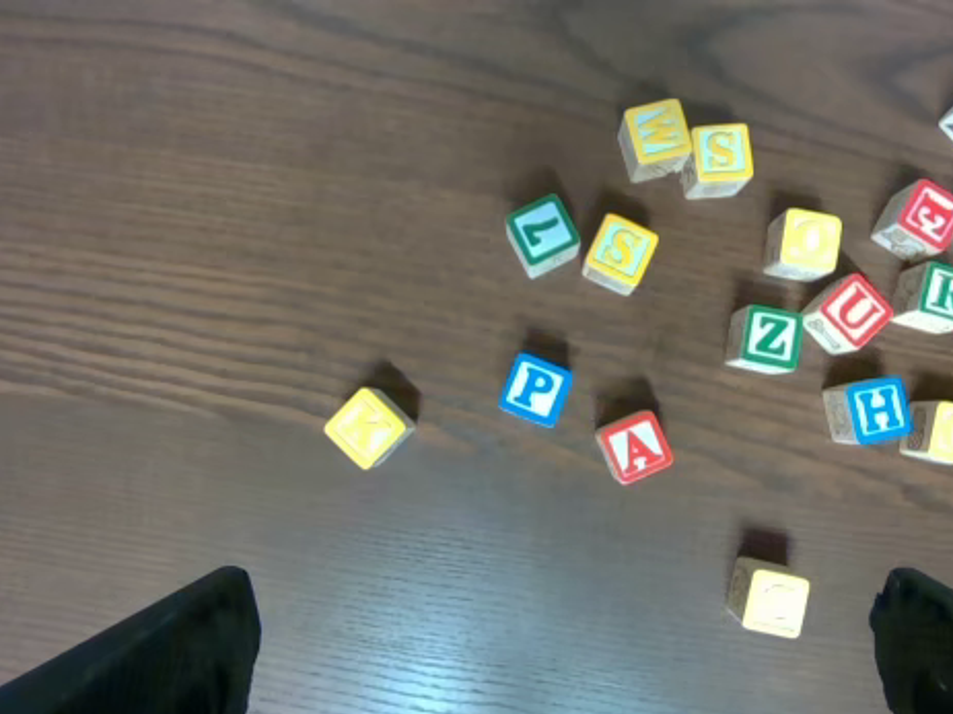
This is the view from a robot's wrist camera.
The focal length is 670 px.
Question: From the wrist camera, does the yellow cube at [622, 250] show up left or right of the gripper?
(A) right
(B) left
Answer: A

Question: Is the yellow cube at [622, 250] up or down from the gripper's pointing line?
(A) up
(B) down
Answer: B

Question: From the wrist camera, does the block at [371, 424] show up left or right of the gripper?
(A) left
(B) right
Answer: A

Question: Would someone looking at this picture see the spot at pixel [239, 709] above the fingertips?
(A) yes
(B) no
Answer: B

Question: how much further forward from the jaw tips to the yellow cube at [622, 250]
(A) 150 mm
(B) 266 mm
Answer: B

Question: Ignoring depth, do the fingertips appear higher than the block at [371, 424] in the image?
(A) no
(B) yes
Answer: A

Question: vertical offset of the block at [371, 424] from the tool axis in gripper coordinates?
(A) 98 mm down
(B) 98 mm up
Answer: A

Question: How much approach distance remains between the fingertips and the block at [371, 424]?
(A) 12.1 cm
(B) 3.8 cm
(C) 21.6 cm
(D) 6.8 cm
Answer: C

